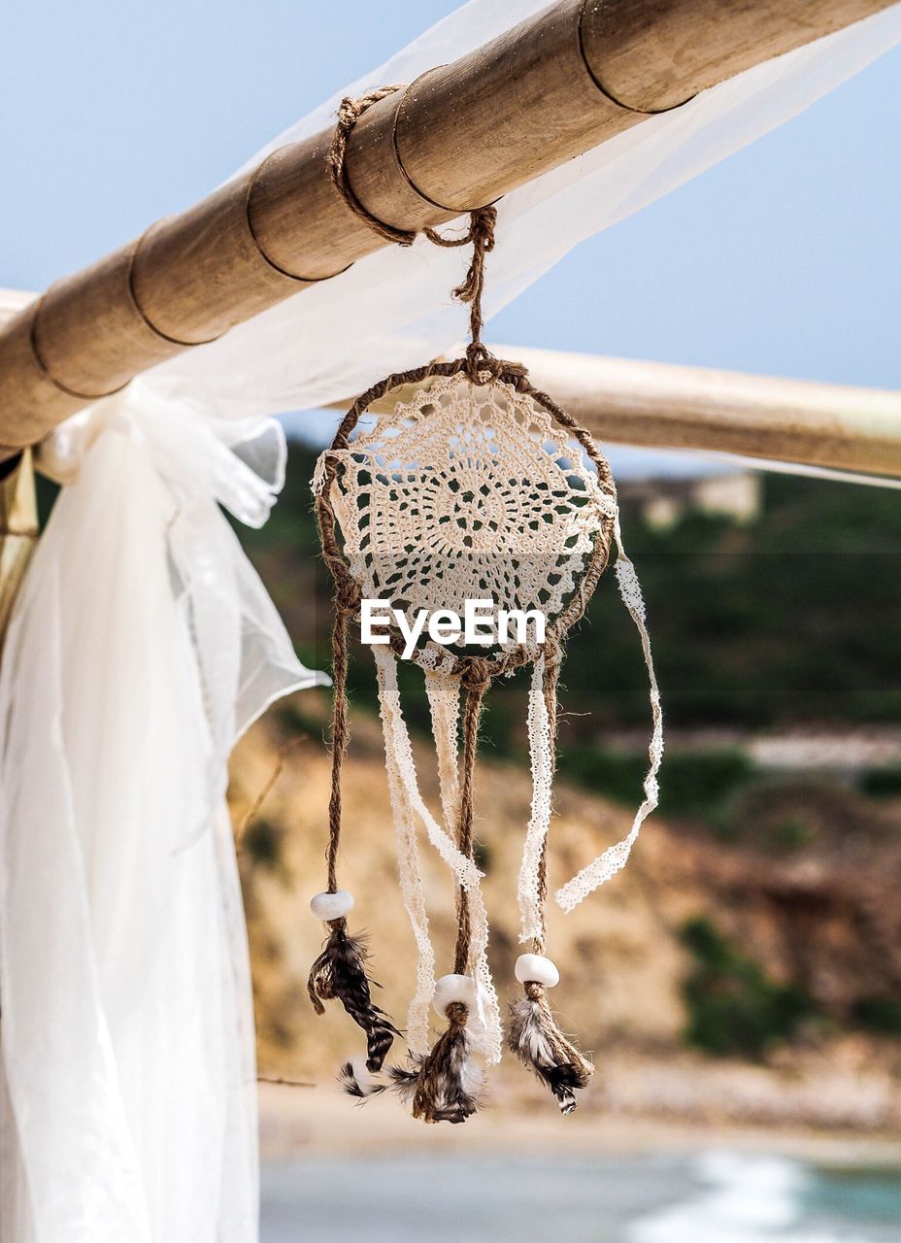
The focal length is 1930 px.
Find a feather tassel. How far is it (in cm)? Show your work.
Position in the image: (350, 991)
Edge pixels: (328, 923), (383, 1061)
Size in pixels = √((383 - 328)² + (1061 - 923)²) = 149 px
Real size ≈ 8.3 cm
Distance = focal length · real size / size in pixels = 1930 · 8.3 / 149 = 107.5 cm
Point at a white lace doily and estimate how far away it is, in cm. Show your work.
Position in the image: (469, 502)
Edge pixels: (332, 492), (613, 513)
Size in pixels = √((613 - 332)² + (513 - 492)²) = 282 px
Real size ≈ 16.2 cm
Distance = focal length · real size / size in pixels = 1930 · 16.2 / 282 = 110.9 cm
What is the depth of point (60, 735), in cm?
145.9
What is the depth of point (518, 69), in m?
0.99
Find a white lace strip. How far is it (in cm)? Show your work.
Position in the image: (448, 856)
Edge pixels: (377, 648), (500, 1058)
Size in pixels = √((500 - 377)² + (1058 - 648)²) = 428 px
Real size ≈ 23.8 cm
Distance = focal length · real size / size in pixels = 1930 · 23.8 / 428 = 107.3 cm
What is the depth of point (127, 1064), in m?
1.41
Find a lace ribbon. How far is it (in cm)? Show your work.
Position in the image: (655, 749)
Edge pixels: (573, 909), (617, 514)
Size in pixels = √((617 - 573)² + (909 - 514)²) = 397 px
Real size ≈ 21.9 cm
Distance = focal length · real size / size in pixels = 1930 · 21.9 / 397 = 106.5 cm
